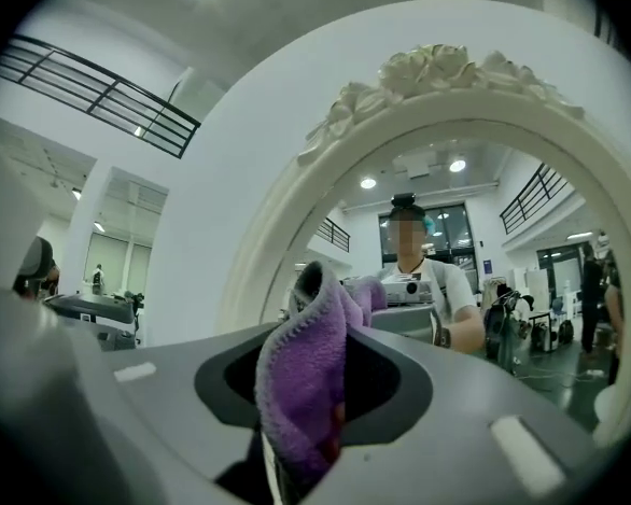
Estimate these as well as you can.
Is point x=299, y=233 located more distant from the camera compared to point x=467, y=215? no
I'd like the distance from the camera to point x=367, y=338. 7.7 centimeters
how far away is point x=348, y=171 from the camera in this shot 16.4 centimeters
Estimate how far point x=238, y=326 lies from point x=299, y=233 in the physical scene. 13.3 centimeters
Estimate the camera's range to point x=238, y=326. 17.3 centimeters
